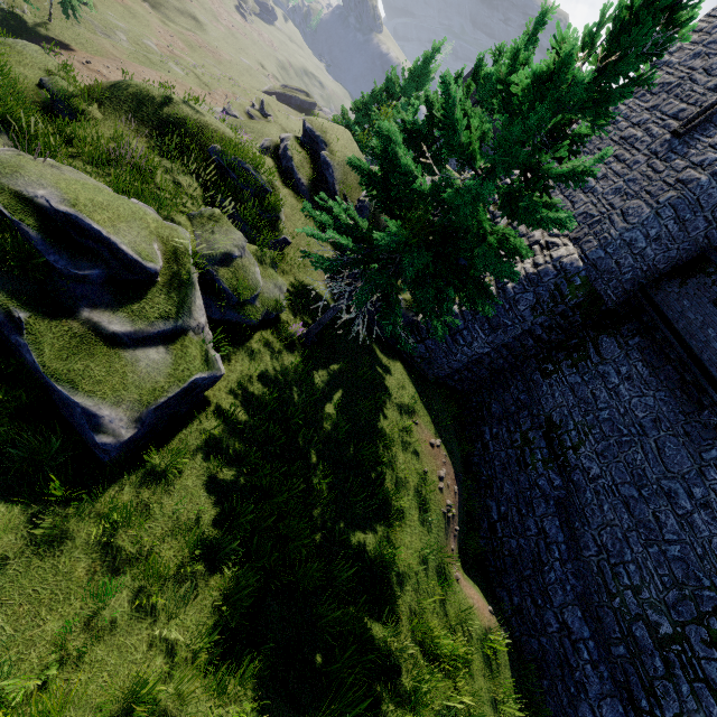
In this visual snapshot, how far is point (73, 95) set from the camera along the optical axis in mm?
12414

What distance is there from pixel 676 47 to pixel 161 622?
2765cm

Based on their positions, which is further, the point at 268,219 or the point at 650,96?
the point at 650,96

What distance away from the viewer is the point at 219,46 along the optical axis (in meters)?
65.7

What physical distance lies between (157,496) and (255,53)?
10147 centimetres

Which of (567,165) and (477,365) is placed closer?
(567,165)

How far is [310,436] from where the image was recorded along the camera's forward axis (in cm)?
1066

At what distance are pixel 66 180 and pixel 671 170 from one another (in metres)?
19.1

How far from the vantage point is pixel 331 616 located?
746 centimetres

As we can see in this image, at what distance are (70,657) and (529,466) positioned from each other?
609 inches

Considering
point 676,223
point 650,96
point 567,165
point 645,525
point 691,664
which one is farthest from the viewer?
point 650,96

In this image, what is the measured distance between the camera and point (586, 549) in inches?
524

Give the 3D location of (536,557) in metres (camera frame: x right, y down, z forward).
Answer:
(6.83, 7.65, 13.79)

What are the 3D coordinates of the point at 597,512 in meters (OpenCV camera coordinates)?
(9.02, 5.81, 13.52)

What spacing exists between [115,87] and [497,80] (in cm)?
1392

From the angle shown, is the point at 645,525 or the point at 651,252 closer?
the point at 645,525

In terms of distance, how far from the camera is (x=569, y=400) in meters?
16.0

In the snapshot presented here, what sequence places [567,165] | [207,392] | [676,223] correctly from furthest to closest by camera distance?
1. [676,223]
2. [207,392]
3. [567,165]

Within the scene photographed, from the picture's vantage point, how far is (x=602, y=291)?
15.5 m

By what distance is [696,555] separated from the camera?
1116 centimetres

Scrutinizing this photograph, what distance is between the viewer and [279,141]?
2209 centimetres

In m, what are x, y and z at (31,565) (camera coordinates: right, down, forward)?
(-5.30, 3.36, 5.82)

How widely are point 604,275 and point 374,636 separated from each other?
15452 mm
